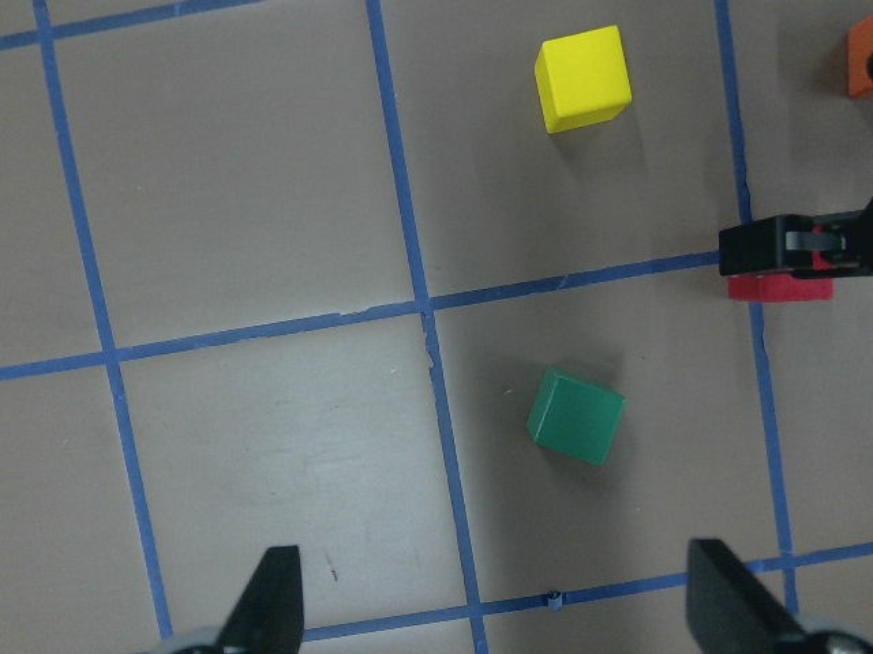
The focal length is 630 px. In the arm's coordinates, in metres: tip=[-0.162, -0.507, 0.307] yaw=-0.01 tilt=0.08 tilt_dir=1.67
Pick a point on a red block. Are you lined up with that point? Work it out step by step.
Red block: at (744, 286)
Spot straight below the gripper: (464, 390)
Offset right in the picture ≈ 0.195 m
Offset up in the picture ≈ 0.072 m
Picture right, in the arm's axes = (cos(yaw), sin(yaw)) = (cos(-0.01), sin(-0.01)) = (1.000, -0.010)
Picture up, in the arm's axes = (-sin(yaw), cos(yaw)) = (0.010, 1.000)
Move = offset right × picture right + offset up × picture up = 0.195 × (1.000, -0.010) + 0.072 × (0.010, 1.000) = (0.196, 0.070) m
New position = tip + move = (-0.162, -0.507) + (0.196, 0.070) = (0.034, -0.437) m
Distance to move = √(0.196² + 0.070²) = 0.208 m
Lined up (within 0.02 m)? 0.208 ≥ 0.02, so no
